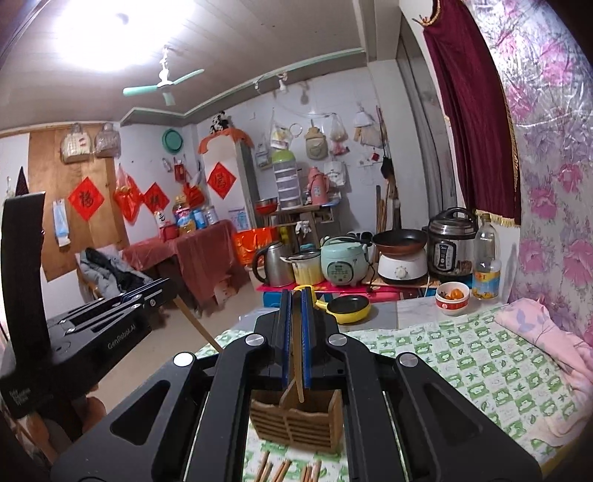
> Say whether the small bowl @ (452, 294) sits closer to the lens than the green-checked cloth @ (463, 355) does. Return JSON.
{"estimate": false}
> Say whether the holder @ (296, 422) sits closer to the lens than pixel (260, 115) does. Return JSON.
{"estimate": true}
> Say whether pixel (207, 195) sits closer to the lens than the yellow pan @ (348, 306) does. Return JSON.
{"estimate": false}
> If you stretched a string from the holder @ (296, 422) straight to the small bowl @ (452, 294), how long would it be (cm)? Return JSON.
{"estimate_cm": 61.7}
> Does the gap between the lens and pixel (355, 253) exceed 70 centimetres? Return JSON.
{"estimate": true}
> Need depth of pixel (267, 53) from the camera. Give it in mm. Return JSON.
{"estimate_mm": 1561}
